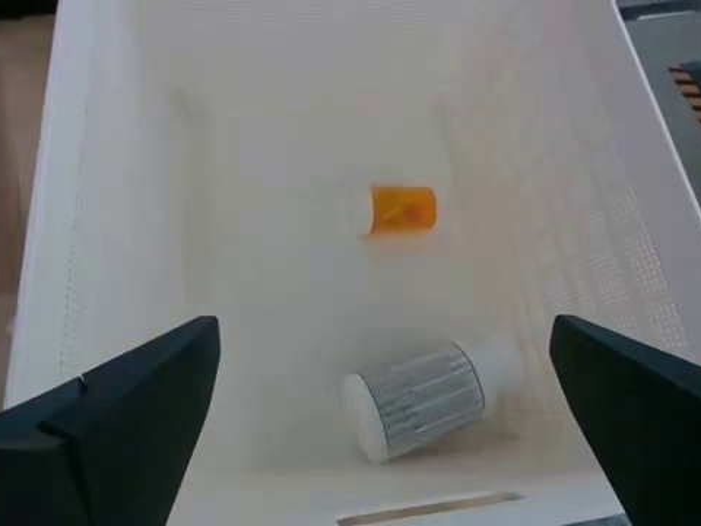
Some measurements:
ok so the white bottle at [418, 395] and the orange vial at [399, 208], which one is further away from the camera in this shot
[1] the orange vial
[2] the white bottle
[1] the orange vial
ok so pixel [64, 254] and pixel [120, 72], which one is further away from the camera in this shot
[1] pixel [64, 254]
[2] pixel [120, 72]
[2] pixel [120, 72]
ok so pixel [62, 95] and pixel [294, 287], which one is further away from the camera in this shot
[1] pixel [294, 287]
[2] pixel [62, 95]
[1] pixel [294, 287]
ok so pixel [478, 374] and pixel [425, 214], which one is further away from the camera in this shot
[1] pixel [425, 214]
[2] pixel [478, 374]
[1] pixel [425, 214]
What is the depth value of pixel [465, 47]?
[1] 15.7 inches
[2] 4.6 inches
[3] 29.0 inches
[4] 8.5 inches
[1] 15.7 inches
How far does the orange vial at [399, 208] sit from the white bottle at [418, 395]?
[1] 10.4 inches
[2] 6.4 inches
[2] 6.4 inches
Pixel [465, 47] to pixel [478, 374], how far?
[1] 10.6 inches
[2] 6.5 inches
[3] 17.2 inches
[4] 4.0 inches
[1] 10.6 inches
